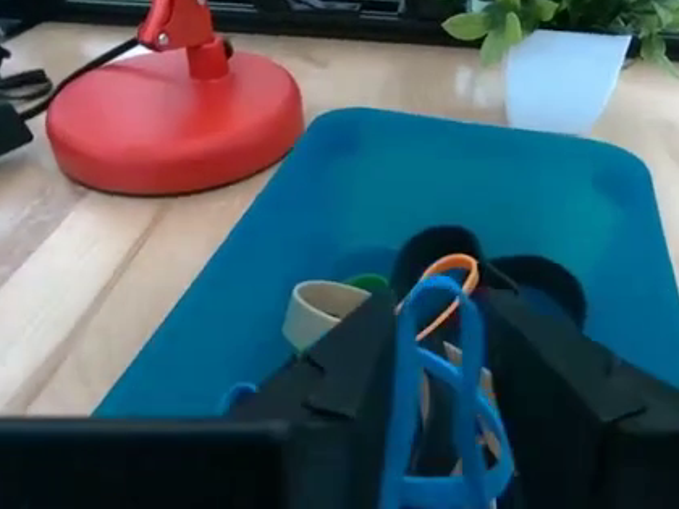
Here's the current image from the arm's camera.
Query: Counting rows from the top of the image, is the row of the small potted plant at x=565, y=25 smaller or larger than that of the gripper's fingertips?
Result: The row number is smaller for the small potted plant at x=565, y=25.
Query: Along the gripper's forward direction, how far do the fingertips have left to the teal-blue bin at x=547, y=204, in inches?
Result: Close to 4.5 in.
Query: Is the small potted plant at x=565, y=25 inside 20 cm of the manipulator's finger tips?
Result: No.
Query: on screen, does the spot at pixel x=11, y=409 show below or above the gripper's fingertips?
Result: In the 2D image, the spot at pixel x=11, y=409 is below the gripper's fingertips.
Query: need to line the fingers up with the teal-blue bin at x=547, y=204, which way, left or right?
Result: Going by the photo, right.
